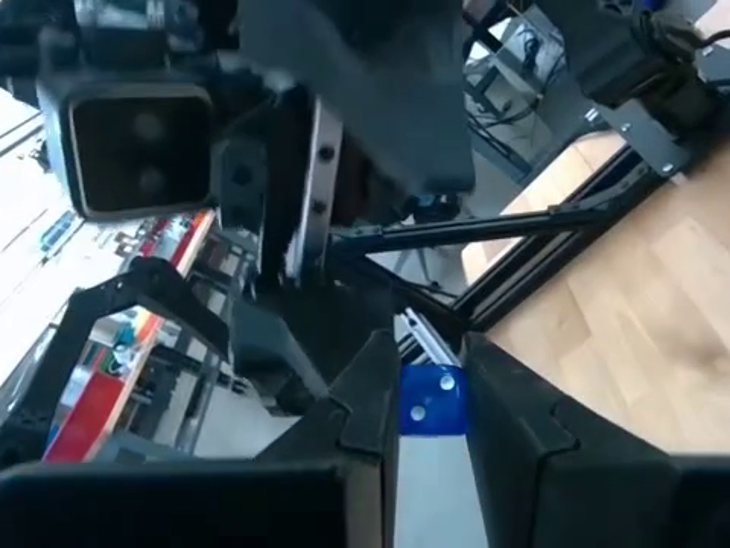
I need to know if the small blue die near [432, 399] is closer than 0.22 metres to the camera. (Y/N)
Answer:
Y
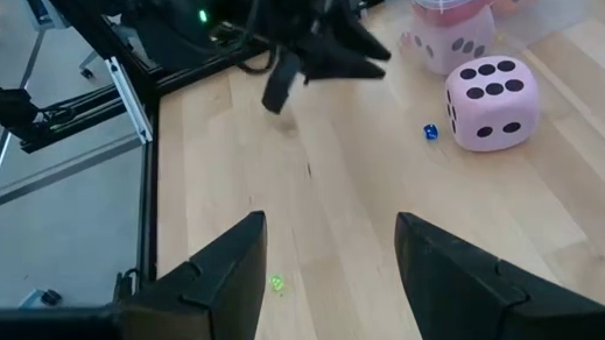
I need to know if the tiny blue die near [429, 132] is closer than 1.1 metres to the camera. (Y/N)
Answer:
Y
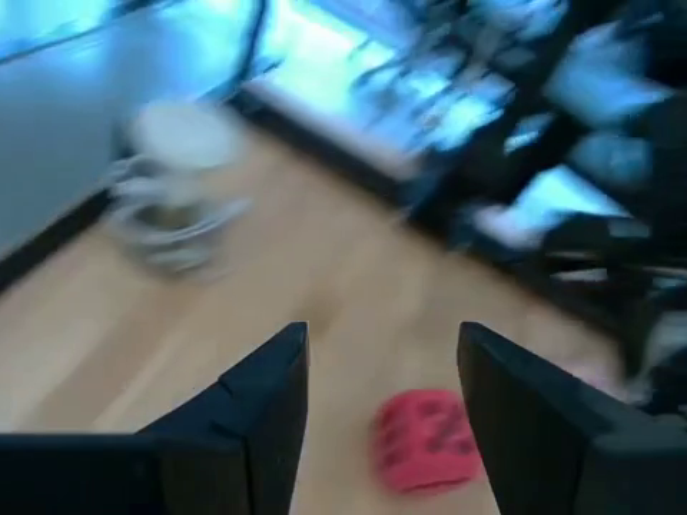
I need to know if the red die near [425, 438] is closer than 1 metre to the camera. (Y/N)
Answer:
Y
